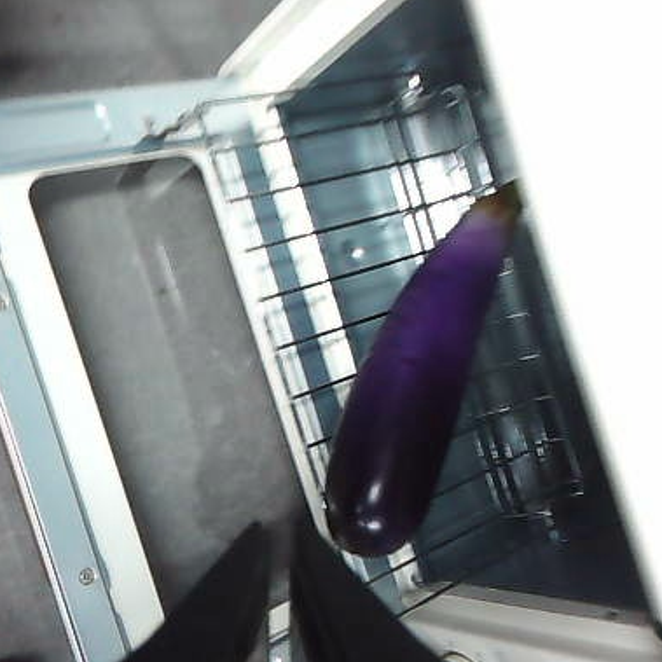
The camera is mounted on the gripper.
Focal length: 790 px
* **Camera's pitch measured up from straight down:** 35 degrees
